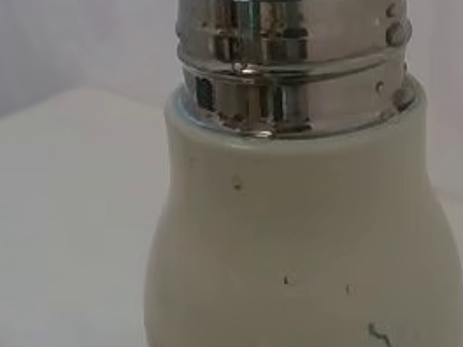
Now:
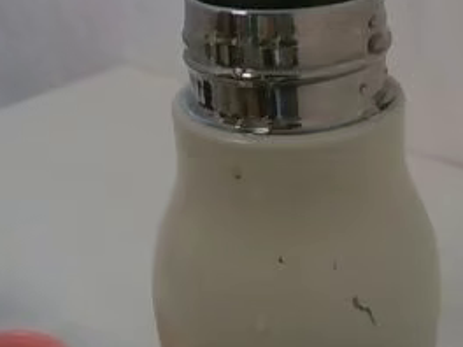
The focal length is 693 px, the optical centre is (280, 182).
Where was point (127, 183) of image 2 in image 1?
[85, 210]
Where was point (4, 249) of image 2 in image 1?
out of view
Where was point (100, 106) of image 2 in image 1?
[62, 127]
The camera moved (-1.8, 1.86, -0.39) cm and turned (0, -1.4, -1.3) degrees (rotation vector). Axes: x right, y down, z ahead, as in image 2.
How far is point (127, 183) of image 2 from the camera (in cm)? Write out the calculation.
Same point in image 1: (85, 210)
Lens distortion: small
Without the rotation = (85, 210) rotated by (0, 1.4, 1.3) degrees = (103, 206)
Parallax in x = 103 - 127 = -24 px
Pixels from centre = 103 - 280 = -177 px
Depth = (focal length * move right - pixels from centre * move ahead) / parallax = (693 * (-1.8) - (-177) * (-0.39)) / (-24) = (-1247.4 - 69.03) / (-24) = -1316.43 / (-24) = 54.9 cm
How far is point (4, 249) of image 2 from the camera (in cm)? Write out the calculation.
Same point in image 1: out of view, so can't triangulate
Depth by eye: about 48.3 cm
